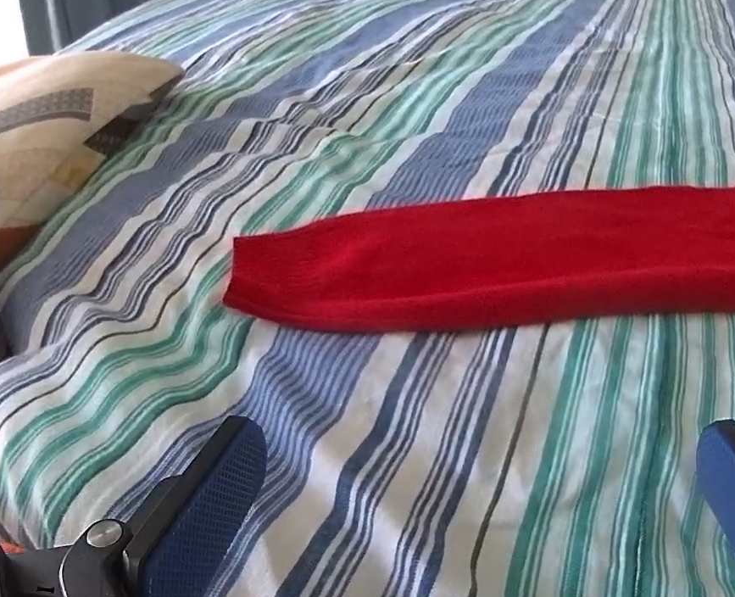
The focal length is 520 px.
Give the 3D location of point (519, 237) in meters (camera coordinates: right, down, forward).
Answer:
(0.083, -0.033, 0.276)

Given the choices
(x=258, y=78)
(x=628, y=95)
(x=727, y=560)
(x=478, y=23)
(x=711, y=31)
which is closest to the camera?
(x=727, y=560)

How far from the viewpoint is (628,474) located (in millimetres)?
182

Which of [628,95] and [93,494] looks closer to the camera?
[93,494]

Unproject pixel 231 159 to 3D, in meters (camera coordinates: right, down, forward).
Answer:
(-0.105, -0.100, 0.372)

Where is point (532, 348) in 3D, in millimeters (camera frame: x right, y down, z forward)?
(76, 23, 232)

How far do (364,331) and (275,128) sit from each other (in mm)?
217

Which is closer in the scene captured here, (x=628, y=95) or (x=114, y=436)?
(x=114, y=436)

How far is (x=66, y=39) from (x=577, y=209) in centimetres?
161.6

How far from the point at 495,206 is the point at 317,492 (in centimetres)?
19.1

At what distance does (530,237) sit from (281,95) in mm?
288

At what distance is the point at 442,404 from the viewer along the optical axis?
0.218 metres

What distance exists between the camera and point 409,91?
0.446 metres

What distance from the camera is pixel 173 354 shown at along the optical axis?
0.256 metres

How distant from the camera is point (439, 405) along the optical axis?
21.8 cm

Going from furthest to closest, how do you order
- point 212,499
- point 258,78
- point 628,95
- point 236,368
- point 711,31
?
1. point 711,31
2. point 258,78
3. point 628,95
4. point 236,368
5. point 212,499

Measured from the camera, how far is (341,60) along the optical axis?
51.2 cm

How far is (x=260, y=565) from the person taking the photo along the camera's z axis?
0.156 meters

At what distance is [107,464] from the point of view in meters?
0.178

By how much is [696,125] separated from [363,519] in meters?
0.429

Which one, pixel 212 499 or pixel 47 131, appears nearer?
pixel 212 499

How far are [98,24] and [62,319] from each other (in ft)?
4.848

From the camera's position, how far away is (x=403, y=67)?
0.481 m
